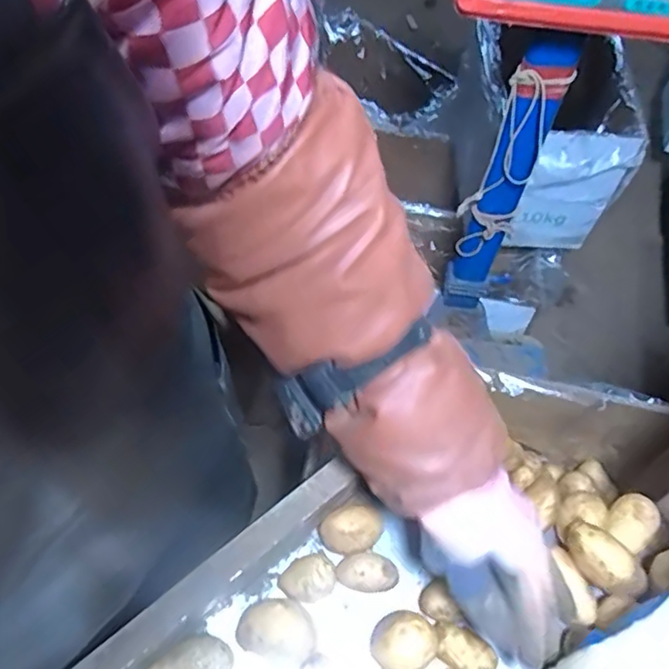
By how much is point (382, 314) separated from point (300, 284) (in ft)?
0.170

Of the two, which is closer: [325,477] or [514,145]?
[325,477]

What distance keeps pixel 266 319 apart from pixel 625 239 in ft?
5.017

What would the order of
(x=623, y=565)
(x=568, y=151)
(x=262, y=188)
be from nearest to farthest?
(x=262, y=188), (x=623, y=565), (x=568, y=151)

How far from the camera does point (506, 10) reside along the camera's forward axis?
1.866 feet

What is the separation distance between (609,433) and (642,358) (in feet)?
3.125

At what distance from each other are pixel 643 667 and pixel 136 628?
34.2 centimetres

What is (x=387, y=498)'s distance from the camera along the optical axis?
0.395 m

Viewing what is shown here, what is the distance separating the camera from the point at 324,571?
466 mm

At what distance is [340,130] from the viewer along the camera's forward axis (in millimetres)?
318

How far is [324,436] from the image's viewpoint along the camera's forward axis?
0.610 meters

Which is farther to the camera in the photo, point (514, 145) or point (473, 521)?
point (514, 145)

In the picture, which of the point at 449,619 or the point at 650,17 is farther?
the point at 650,17

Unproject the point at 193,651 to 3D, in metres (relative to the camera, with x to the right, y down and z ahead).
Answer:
(-0.102, 0.229, 0.428)

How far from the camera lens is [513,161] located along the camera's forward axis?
79.6cm

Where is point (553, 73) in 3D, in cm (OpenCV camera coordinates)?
(25.7, -30.7, 69.6)

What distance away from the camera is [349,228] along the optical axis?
1.094ft

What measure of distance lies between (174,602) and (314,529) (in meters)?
0.124

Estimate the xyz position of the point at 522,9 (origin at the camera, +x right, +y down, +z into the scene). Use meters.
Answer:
(0.179, -0.310, 0.566)

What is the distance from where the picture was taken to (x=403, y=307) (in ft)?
1.176

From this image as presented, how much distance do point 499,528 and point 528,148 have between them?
0.549 m

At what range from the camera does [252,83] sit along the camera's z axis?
247mm

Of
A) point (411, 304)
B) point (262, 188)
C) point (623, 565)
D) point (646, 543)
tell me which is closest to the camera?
point (262, 188)
